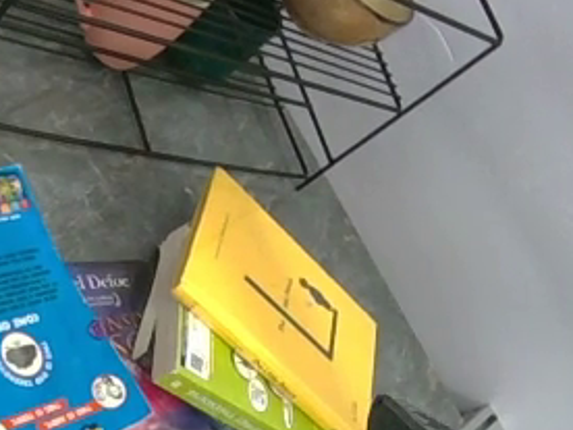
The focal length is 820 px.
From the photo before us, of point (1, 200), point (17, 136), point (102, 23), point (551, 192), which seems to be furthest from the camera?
point (551, 192)

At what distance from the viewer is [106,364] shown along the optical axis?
0.510 m

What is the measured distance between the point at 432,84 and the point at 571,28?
0.142 metres

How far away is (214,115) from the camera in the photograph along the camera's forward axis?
2.746ft

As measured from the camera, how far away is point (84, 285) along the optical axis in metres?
0.575

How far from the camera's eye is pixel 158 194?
717mm

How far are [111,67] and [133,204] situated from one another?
0.141 meters

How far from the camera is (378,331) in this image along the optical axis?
0.862 metres

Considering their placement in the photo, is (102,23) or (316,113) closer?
(102,23)

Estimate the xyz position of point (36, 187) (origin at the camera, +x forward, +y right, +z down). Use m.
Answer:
(0.616, -0.193, -0.022)

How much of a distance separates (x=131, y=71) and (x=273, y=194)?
188mm

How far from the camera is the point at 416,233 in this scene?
0.953 m

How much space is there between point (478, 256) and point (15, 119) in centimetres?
52.0

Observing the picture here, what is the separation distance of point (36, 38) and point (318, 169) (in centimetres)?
35.9

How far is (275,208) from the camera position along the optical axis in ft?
2.744

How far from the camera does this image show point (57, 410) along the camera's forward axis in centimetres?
46.8

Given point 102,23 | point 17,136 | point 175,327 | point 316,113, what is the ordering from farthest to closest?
1. point 316,113
2. point 102,23
3. point 17,136
4. point 175,327

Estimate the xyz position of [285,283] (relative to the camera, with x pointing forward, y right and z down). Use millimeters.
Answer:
(670, -2, 56)

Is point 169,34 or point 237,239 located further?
point 169,34

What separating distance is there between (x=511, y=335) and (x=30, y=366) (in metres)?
0.592

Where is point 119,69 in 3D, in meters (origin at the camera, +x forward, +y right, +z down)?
(0.756, -0.155, -0.134)

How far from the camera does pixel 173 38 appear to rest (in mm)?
718

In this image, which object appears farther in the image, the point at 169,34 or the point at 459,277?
the point at 459,277
